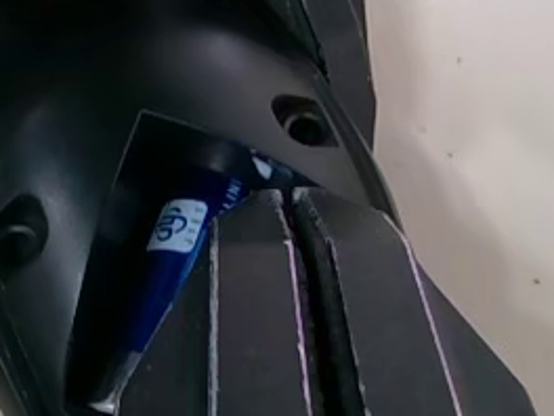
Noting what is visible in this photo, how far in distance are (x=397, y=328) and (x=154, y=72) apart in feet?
0.183

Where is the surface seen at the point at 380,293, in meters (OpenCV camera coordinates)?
(0.009, 0.007, 0.073)

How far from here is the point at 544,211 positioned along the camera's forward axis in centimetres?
14.2

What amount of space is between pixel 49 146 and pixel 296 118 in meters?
0.033

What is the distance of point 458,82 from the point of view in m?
0.156

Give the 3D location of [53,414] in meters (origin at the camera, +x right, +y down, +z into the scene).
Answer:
(-0.026, 0.024, 0.096)

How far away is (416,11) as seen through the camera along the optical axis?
0.543ft

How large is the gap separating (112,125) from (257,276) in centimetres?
3.8

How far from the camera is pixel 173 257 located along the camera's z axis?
10.1cm

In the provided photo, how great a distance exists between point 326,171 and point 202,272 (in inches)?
1.27

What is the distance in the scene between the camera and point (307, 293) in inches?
3.00

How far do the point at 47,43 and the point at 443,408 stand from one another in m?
0.077

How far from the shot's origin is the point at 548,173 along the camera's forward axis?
0.146 meters

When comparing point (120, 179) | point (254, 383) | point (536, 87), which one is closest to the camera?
point (254, 383)

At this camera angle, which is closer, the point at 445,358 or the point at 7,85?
the point at 445,358

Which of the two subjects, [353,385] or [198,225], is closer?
[353,385]

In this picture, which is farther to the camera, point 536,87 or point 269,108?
point 536,87

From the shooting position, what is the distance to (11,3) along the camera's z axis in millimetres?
120

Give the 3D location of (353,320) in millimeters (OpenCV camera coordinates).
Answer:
(6, 9, 70)

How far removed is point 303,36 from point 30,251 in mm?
52

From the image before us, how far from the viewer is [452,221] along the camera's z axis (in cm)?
14.1

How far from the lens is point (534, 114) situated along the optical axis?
0.152m

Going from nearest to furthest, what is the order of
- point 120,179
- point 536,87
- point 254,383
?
point 254,383 → point 120,179 → point 536,87
